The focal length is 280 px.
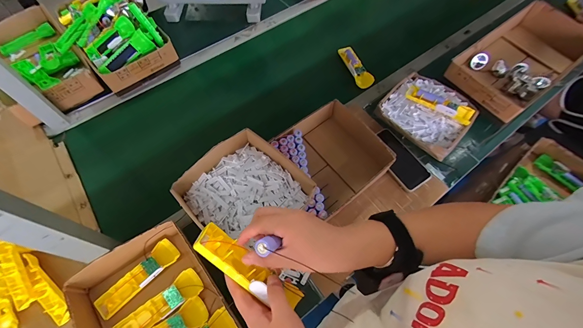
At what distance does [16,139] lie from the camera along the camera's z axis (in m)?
0.738

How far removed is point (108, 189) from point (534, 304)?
106.0 cm

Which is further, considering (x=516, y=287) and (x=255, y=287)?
(x=255, y=287)

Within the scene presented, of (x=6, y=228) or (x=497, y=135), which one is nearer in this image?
(x=6, y=228)

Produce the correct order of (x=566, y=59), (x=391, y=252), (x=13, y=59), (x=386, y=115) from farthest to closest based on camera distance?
(x=13, y=59) → (x=566, y=59) → (x=386, y=115) → (x=391, y=252)

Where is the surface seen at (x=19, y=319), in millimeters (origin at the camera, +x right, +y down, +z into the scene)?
(-514, 293, 531)

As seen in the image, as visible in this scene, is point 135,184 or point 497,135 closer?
point 497,135

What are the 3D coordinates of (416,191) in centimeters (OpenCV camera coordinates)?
(29.0, 6.4, 65.2)

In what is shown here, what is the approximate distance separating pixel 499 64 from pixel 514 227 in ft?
2.292

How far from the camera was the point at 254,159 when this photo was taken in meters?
0.577

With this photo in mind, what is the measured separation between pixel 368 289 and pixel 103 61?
2.844ft

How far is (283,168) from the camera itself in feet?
1.882

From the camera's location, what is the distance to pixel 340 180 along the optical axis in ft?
2.179

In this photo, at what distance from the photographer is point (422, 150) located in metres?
0.696

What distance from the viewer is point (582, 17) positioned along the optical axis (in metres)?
0.853

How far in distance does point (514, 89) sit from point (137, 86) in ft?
3.466

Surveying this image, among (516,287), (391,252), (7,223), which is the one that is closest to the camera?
(516,287)

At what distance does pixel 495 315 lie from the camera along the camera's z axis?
19.9cm

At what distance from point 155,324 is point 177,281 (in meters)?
0.080

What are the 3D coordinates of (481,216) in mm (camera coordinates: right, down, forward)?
(221, 61, 326)

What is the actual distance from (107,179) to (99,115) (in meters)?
0.221

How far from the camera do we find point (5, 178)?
67.7 cm

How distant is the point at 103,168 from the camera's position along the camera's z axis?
2.943ft
